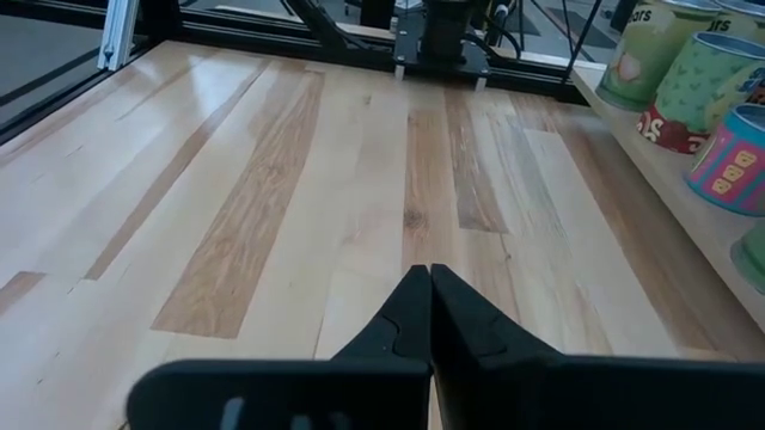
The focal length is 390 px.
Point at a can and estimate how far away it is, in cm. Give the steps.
Pixel: (713, 78)
Edge pixels: (666, 147), (738, 38)
Apparent span = √((738 - 666)² + (147 - 38)²) = 131 px
Real span ≈ 10.7 cm
Distance = focal length × real span / apparent span = 390 × 10.7 / 131 = 31.9 cm
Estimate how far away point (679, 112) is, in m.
0.330
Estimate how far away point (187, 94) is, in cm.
40.8
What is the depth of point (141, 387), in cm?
3.6
